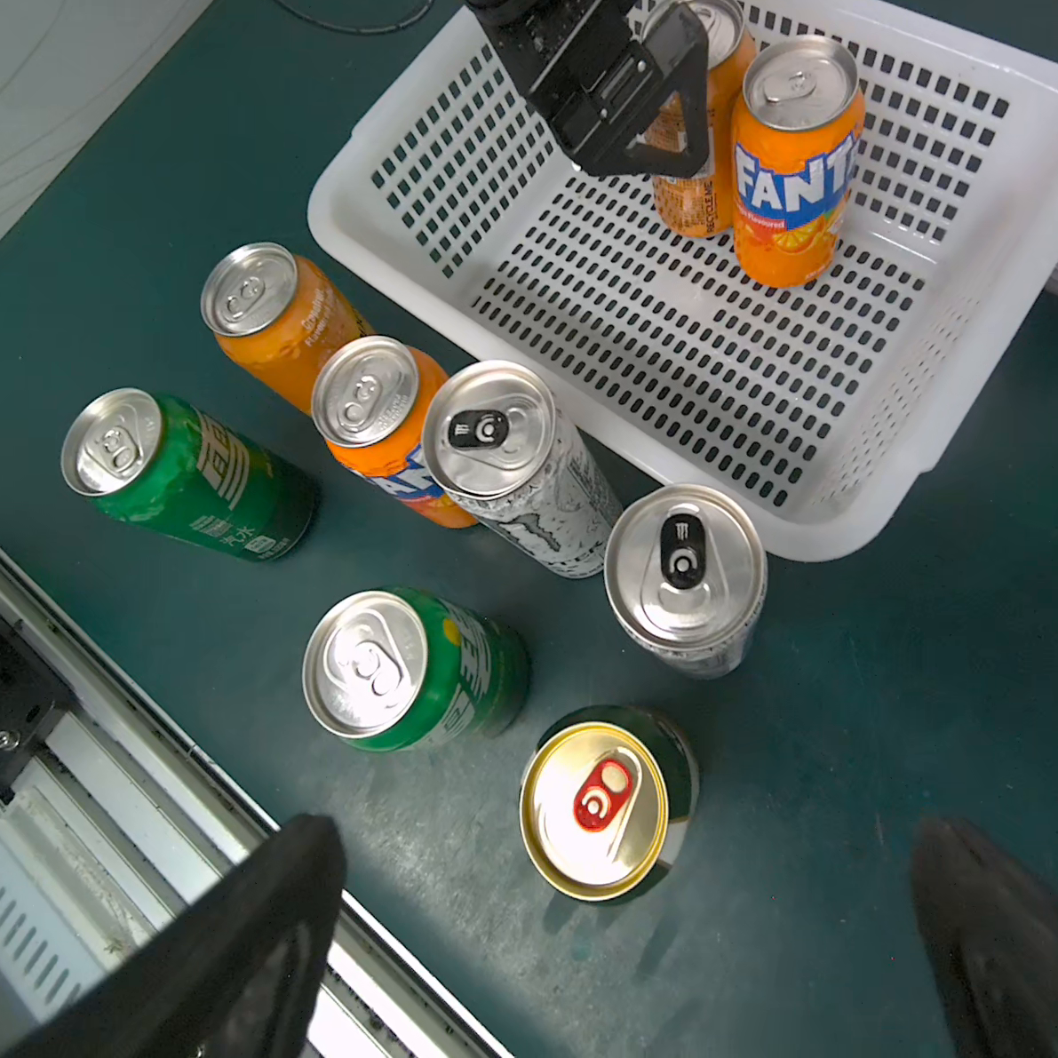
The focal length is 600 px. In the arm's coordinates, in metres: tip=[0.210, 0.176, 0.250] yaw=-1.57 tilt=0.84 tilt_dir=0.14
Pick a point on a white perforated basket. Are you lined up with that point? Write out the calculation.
White perforated basket: pixel (801, 397)
Spot straight below the gripper: (667, 805)
Error right in the picture ≈ 0.081 m
Error up in the picture ≈ 0.210 m
Picture right, in the arm's axes = (cos(yaw), sin(yaw)) = (cos(-1.57), sin(-1.57)) = (0.001, -1.000)
Picture up, in the arm's axes = (-sin(yaw), cos(yaw)) = (1.000, 0.001)
Move = error right * picture right + error up * picture up = 0.081 * (0.001, -1.000) + 0.210 * (1.000, 0.001) = (0.210, -0.081) m
New position = tip + move = (0.210, 0.176) + (0.210, -0.081) = (0.420, 0.095) m
Distance to move = sqrt(0.210^2 + (-0.081)^2) = 0.225 m
Lined up (within 0.02 m)? 0.225 >= 0.02, so no
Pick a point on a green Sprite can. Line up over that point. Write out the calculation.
Green Sprite can: pixel (162, 467)
Spot straight below the gripper: (667, 805)
Error right in the picture ≈ -0.248 m
Error up in the picture ≈ 0.137 m
Picture right, in the arm's axes = (cos(yaw), sin(yaw)) = (cos(-1.57), sin(-1.57)) = (0.001, -1.000)
Picture up, in the arm's axes = (-sin(yaw), cos(yaw)) = (1.000, 0.001)
Move = error right * picture right + error up * picture up = -0.248 * (0.001, -1.000) + 0.137 * (1.000, 0.001) = (0.137, 0.248) m
New position = tip + move = (0.210, 0.176) + (0.137, 0.248) = (0.347, 0.424) m
Distance to move = sqrt(0.137^2 + 0.248^2) = 0.283 m
Lined up to begin with (within 0.02 m)? 0.283 >= 0.02, so no
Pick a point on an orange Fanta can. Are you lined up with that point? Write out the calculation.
Orange Fanta can: pixel (801, 108)
Spot straight below the gripper: (667, 805)
Error right in the picture ≈ 0.071 m
Error up in the picture ≈ 0.286 m
Picture right, in the arm's axes = (cos(yaw), sin(yaw)) = (cos(-1.57), sin(-1.57)) = (0.001, -1.000)
Picture up, in the arm's axes = (-sin(yaw), cos(yaw)) = (1.000, 0.001)
Move = error right * picture right + error up * picture up = 0.071 * (0.001, -1.000) + 0.286 * (1.000, 0.001) = (0.286, -0.071) m
New position = tip + move = (0.210, 0.176) + (0.286, -0.071) = (0.496, 0.105) m
Distance to move = sqrt(0.286^2 + (-0.071)^2) = 0.295 m
Lined up (within 0.02 m)? 0.295 >= 0.02, so no
